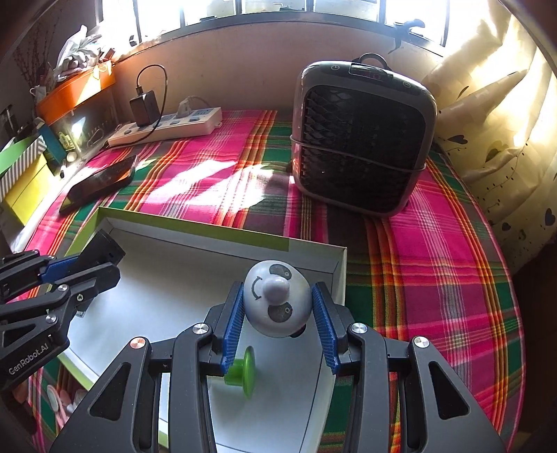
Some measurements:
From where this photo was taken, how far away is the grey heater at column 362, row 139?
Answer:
13.7 centimetres.
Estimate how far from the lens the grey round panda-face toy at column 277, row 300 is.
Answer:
Estimated at 10.0 centimetres.
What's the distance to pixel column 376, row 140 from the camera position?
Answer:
It's about 13.3 centimetres away.
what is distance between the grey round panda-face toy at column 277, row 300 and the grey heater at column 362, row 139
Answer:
Estimated: 12.4 centimetres.
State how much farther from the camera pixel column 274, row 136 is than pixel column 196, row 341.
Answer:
Roughly 23.0 centimetres farther from the camera.
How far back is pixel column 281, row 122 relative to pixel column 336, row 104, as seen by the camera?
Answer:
20.6 centimetres behind.
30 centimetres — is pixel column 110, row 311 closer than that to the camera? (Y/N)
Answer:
Y
